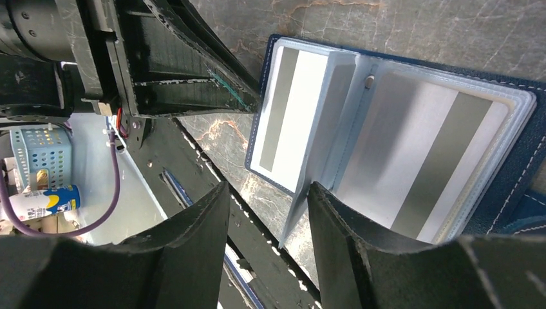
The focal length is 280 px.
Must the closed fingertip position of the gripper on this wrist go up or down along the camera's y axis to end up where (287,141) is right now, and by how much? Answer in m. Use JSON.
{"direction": "up", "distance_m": 0.026}

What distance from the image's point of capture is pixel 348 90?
0.145 meters

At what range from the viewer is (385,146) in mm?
154

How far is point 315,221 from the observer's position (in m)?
0.123

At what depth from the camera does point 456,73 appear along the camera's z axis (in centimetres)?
12.7

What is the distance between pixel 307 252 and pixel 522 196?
129mm

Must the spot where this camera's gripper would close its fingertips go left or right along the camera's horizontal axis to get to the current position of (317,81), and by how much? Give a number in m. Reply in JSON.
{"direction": "right", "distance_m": 0.029}

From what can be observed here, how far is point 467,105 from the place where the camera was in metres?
0.126

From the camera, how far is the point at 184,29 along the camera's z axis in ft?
0.515

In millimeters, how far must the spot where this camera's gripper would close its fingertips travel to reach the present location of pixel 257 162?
62

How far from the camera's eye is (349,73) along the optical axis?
13.9cm

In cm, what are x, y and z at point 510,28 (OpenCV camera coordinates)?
(9.8, -5.2, 11.3)

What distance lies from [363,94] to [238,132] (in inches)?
4.51

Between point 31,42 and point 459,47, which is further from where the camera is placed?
point 31,42

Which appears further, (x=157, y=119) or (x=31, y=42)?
(x=157, y=119)

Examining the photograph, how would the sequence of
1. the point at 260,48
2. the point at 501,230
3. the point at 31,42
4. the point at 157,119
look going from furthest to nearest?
the point at 157,119
the point at 260,48
the point at 31,42
the point at 501,230

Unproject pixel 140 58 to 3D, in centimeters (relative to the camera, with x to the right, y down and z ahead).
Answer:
(-7.8, -5.7, 16.4)

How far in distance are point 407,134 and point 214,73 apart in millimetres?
118

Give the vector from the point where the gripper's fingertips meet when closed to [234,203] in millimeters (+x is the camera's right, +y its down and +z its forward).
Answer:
(-33, 28, 107)

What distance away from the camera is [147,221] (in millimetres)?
396

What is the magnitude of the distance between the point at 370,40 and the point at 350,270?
0.421 feet

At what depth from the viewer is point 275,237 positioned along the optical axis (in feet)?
0.735

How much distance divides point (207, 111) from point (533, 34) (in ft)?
0.545

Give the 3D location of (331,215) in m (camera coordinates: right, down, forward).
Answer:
(0.021, 0.021, 0.096)

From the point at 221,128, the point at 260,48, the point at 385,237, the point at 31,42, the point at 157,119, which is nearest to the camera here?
the point at 385,237

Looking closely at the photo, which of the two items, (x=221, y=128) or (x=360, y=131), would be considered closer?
(x=360, y=131)

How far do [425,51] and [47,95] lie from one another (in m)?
0.369
